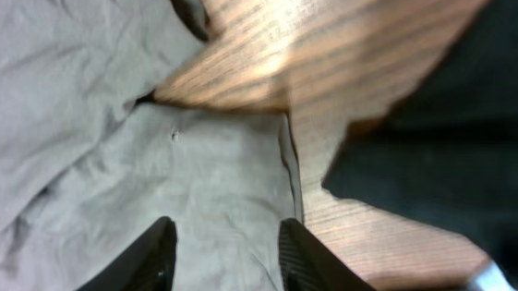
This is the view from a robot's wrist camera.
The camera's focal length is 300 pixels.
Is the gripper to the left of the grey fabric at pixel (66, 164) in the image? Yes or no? No.
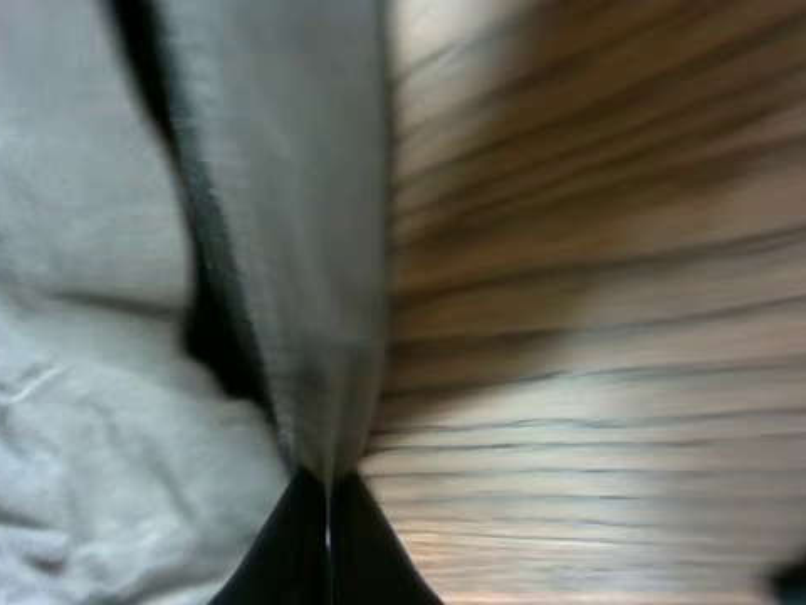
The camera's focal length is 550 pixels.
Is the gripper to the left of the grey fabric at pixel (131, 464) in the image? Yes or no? No.
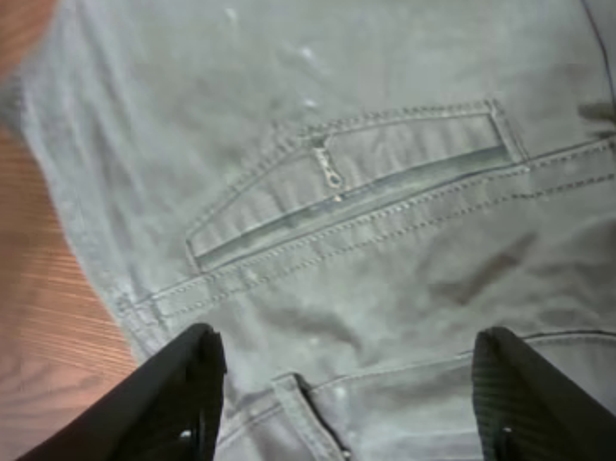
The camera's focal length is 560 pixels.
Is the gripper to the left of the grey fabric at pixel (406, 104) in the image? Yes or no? Yes.
